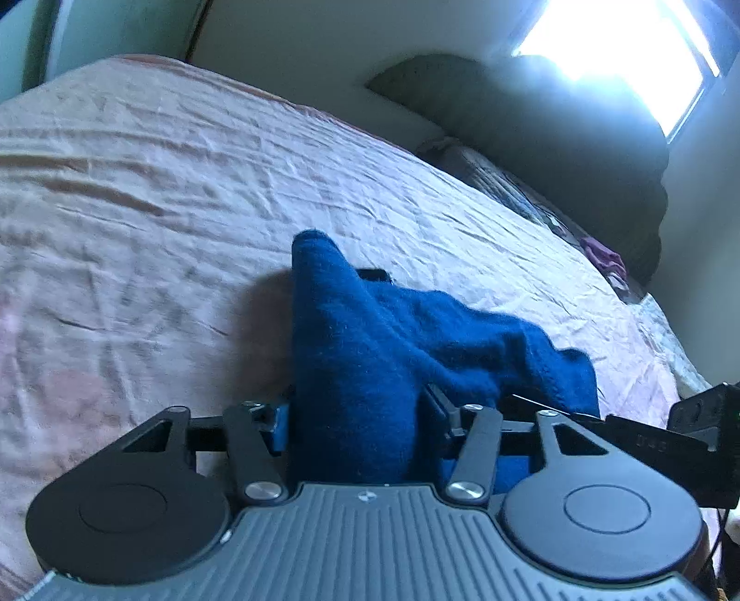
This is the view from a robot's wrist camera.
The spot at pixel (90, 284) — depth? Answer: 0.137 meters
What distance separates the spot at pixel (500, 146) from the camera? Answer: 1.282 meters
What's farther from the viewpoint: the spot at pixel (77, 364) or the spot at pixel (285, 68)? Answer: the spot at pixel (285, 68)
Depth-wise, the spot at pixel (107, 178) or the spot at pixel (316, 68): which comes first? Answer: the spot at pixel (107, 178)
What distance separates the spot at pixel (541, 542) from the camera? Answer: 0.043 meters
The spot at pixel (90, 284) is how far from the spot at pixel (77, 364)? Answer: 0.048 meters
